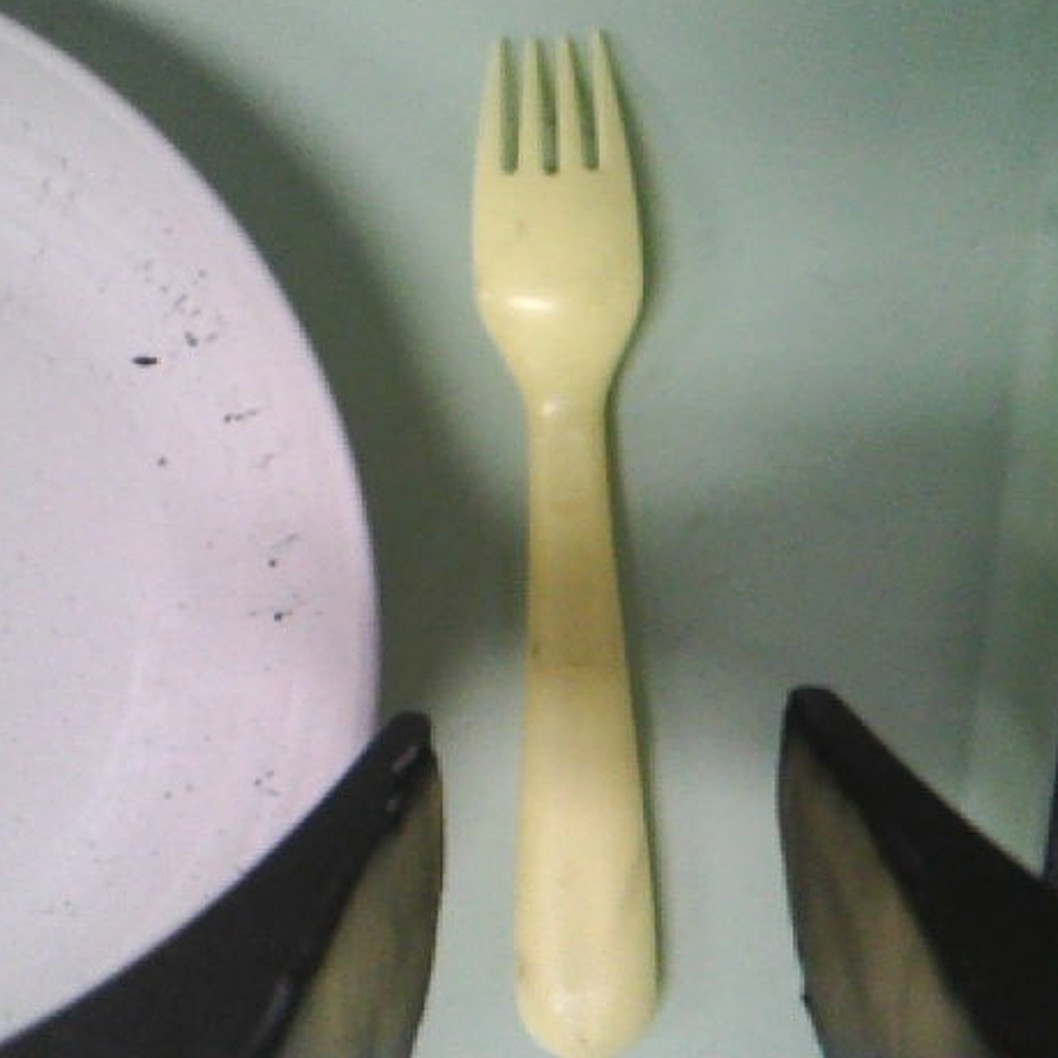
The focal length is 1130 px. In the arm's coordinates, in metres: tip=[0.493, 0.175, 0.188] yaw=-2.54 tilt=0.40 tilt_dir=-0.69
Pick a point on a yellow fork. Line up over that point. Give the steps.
Yellow fork: at (565, 552)
Going straight down, the gripper lands at: (673, 687)
Offset right in the image ≈ -0.015 m
Offset up in the image ≈ 0.022 m
Image right, in the arm's axes = (cos(yaw), sin(yaw)) = (cos(-2.54), sin(-2.54)) = (-0.824, -0.566)
Image up, in the arm's axes = (-sin(yaw), cos(yaw)) = (0.566, -0.824)
Move = offset right · image right + offset up · image up = -0.015 · (-0.824, -0.566) + 0.022 · (0.566, -0.824) = (0.025, -0.010) m
New position = tip + move = (0.493, 0.175) + (0.025, -0.010) = (0.518, 0.165) m
Distance to move = √(0.025² + (-0.010)²) = 0.027 m
Lined up to begin with (within 0.02 m)? 0.027 ≥ 0.02, so no
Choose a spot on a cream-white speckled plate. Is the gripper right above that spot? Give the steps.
Cream-white speckled plate: at (79, 552)
Going straight down, the gripper lands at: (673, 687)
Offset right in the image ≈ -0.093 m
Offset up in the image ≈ 0.024 m
Image right, in the arm's axes = (cos(yaw), sin(yaw)) = (cos(-2.54), sin(-2.54)) = (-0.824, -0.566)
Image up, in the arm's axes = (-sin(yaw), cos(yaw)) = (0.566, -0.824)
Move = offset right · image right + offset up · image up = -0.093 · (-0.824, -0.566) + 0.024 · (0.566, -0.824) = (0.090, 0.033) m
New position = tip + move = (0.493, 0.175) + (0.090, 0.033) = (0.583, 0.208) m
Distance to move = √(0.090² + 0.033²) = 0.096 m
Lined up (within 0.02 m)? 0.096 ≥ 0.02, so no
